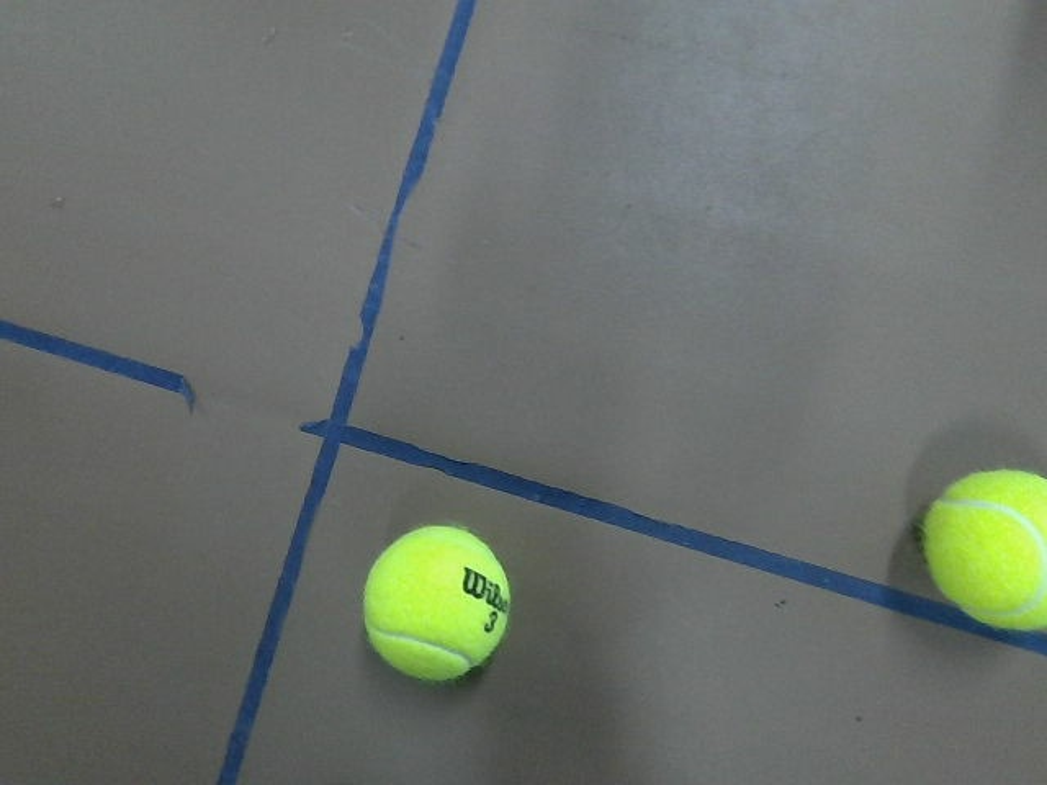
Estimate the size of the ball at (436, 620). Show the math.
Actual span ≈ 6.9 cm
Opposite edges: (436, 525), (436, 681)
Span in the image = 681 - 525 = 156 px
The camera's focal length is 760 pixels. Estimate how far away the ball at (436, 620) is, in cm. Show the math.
Depth = focal length · actual span / span in the image = 760 · 6.9 / 156 = 33.6 cm
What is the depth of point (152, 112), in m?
0.43
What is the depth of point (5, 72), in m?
0.44
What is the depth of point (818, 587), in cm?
37.4
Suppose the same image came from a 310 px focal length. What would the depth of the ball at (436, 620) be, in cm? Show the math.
Depth = focal length · actual span / span in the image = 310 · 6.9 / 156 = 13.7 cm
